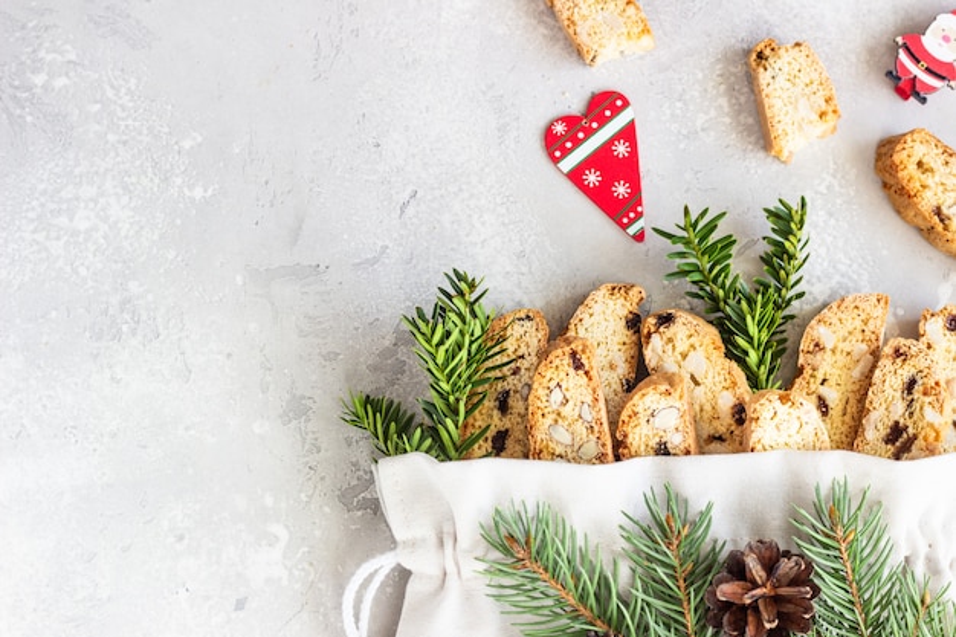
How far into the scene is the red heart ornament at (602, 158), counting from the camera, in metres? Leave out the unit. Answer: 0.711
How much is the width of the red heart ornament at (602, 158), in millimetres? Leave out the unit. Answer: 36
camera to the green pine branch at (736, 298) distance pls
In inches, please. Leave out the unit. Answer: 27.3
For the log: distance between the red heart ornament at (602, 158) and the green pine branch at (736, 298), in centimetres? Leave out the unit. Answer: 9.1
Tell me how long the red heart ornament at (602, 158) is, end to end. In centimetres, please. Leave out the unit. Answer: 6.7
